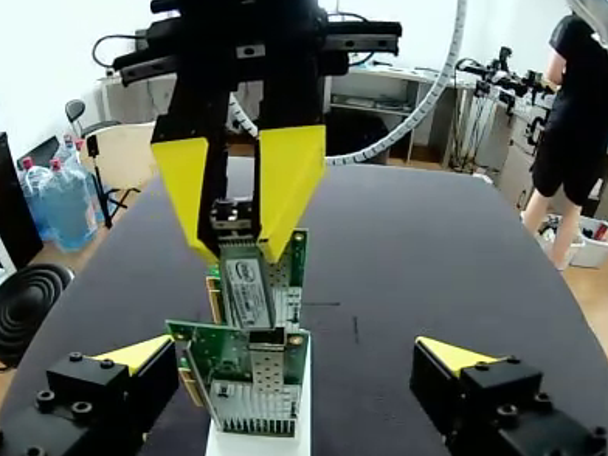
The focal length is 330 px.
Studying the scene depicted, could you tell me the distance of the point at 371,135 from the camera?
8.237 ft

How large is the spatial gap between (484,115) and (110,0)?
10.726 ft

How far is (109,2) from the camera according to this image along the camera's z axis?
1.995 metres

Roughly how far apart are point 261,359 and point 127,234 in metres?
0.365

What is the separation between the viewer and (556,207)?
162.5cm

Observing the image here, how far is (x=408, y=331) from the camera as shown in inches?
12.54

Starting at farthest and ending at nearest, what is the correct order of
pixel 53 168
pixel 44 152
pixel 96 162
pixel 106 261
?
pixel 44 152
pixel 53 168
pixel 96 162
pixel 106 261

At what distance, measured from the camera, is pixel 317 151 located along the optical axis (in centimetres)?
12.5

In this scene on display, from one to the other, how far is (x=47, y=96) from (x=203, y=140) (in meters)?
2.507

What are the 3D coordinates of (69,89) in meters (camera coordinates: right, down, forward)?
(-1.799, -1.066, 1.862)

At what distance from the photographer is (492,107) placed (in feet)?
6.241

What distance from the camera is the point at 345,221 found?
483mm

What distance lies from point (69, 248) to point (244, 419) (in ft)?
5.993

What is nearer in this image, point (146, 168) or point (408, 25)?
point (146, 168)

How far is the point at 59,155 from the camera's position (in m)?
1.541

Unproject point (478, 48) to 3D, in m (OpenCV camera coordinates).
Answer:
(1.580, -1.591, 2.300)

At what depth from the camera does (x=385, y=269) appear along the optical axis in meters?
0.398

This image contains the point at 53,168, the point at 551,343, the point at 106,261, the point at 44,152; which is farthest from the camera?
the point at 44,152

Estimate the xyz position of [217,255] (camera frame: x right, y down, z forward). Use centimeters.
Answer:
(-3.3, 1.1, 12.4)

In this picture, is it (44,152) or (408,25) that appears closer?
(44,152)

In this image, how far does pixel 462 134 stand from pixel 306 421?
2.672m

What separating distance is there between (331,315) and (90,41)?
2.913 m

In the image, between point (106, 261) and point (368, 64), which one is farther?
point (368, 64)
